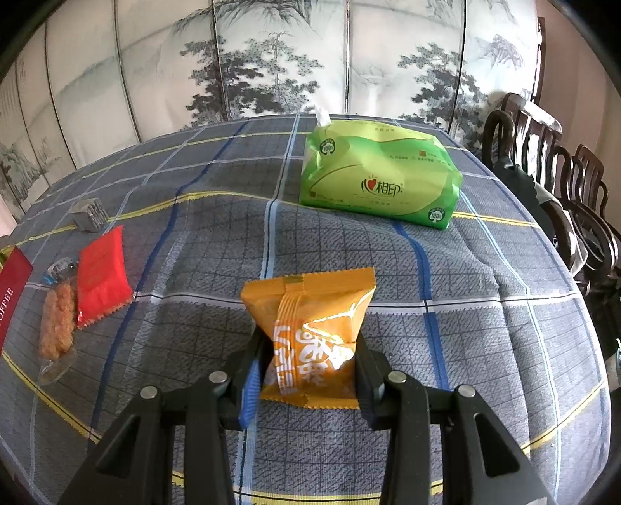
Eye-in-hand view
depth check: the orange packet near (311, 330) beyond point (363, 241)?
No.
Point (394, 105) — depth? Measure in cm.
78.4cm.
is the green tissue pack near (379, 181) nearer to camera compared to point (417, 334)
No.
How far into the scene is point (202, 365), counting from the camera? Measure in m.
0.112m.
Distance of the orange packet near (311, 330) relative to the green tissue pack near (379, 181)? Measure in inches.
5.0in.
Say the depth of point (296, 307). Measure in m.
0.095m.
